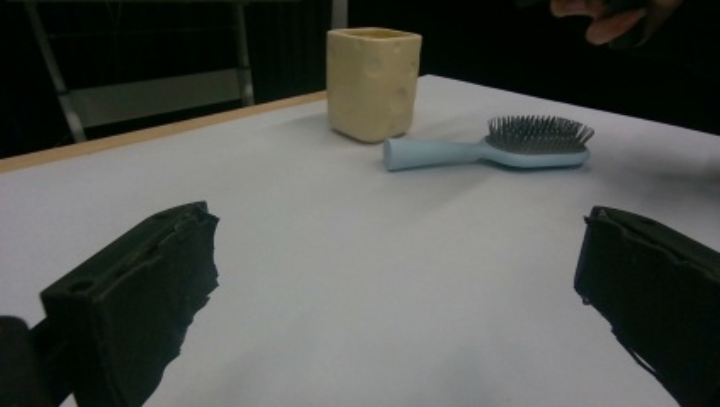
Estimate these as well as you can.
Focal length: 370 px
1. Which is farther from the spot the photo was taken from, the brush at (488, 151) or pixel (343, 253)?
The brush at (488, 151)
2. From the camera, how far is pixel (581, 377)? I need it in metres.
0.174 meters
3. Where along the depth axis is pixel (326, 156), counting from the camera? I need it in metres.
0.385 meters
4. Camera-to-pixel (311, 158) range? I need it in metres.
0.380 meters
